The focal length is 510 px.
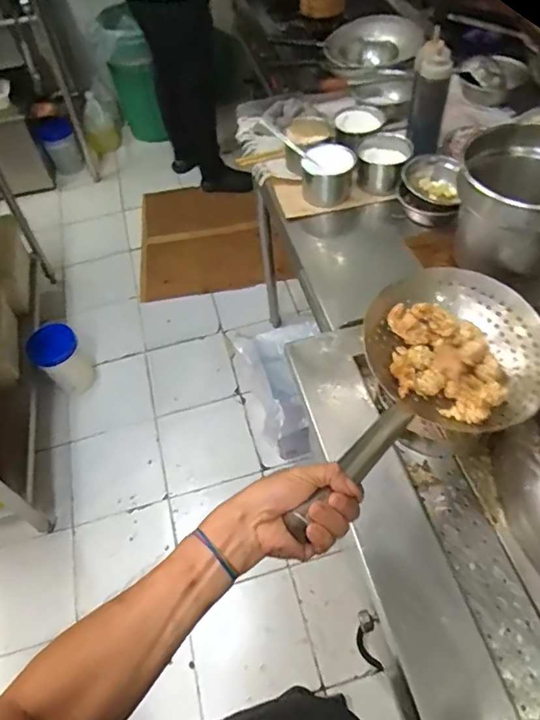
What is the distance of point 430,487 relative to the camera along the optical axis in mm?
724

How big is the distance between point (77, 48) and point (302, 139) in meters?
1.525

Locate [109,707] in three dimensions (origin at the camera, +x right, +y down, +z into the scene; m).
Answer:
(-0.127, 0.275, 0.406)

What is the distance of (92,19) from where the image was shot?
2.073 meters

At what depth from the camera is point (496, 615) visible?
2.039 ft

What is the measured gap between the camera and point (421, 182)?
1.045 meters

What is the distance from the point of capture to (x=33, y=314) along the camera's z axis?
5.576ft

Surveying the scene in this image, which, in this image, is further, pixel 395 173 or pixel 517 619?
pixel 395 173

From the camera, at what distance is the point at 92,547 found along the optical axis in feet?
4.851

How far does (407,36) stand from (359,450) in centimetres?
133.9

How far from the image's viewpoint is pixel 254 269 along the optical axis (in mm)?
2319

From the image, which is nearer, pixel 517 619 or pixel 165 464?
pixel 517 619

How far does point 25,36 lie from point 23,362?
1185 millimetres

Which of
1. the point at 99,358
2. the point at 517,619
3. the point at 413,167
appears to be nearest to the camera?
the point at 517,619

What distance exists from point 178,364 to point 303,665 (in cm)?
100.8

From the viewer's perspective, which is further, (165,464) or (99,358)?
(99,358)

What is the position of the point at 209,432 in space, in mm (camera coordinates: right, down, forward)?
(-195, 230, 1638)

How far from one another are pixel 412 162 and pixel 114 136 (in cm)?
200.9

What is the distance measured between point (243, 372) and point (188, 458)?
0.328 m

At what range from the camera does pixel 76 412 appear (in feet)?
5.593

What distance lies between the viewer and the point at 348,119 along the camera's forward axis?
115.9 cm

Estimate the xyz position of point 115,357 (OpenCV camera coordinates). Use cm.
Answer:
(-55.1, -0.8, 183.0)

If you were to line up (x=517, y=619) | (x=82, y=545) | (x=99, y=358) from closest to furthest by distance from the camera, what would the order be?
(x=517, y=619), (x=82, y=545), (x=99, y=358)
